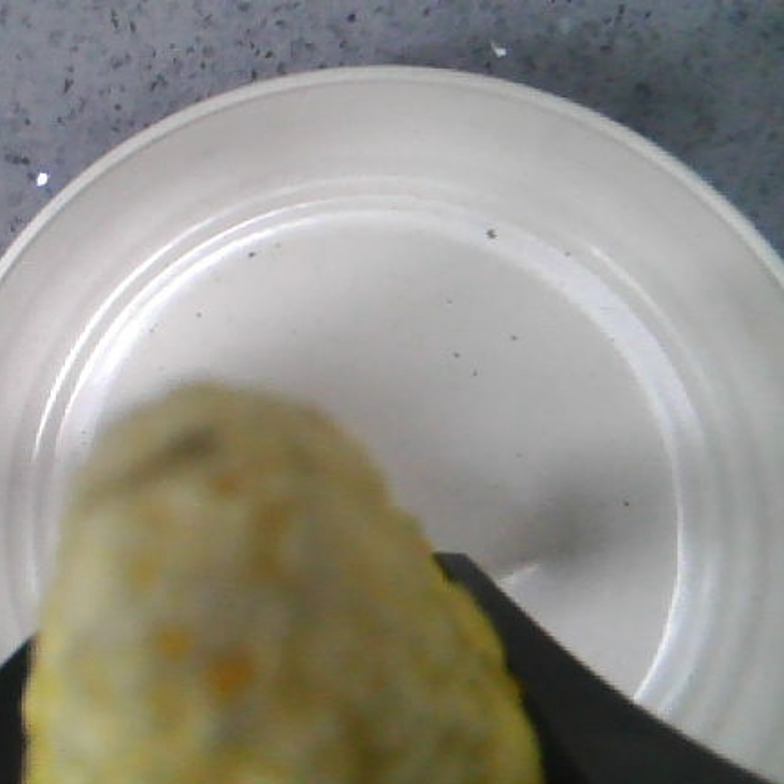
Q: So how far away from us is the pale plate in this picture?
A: ~20.3 cm.
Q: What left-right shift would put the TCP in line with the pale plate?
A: 7.1 cm to the right.
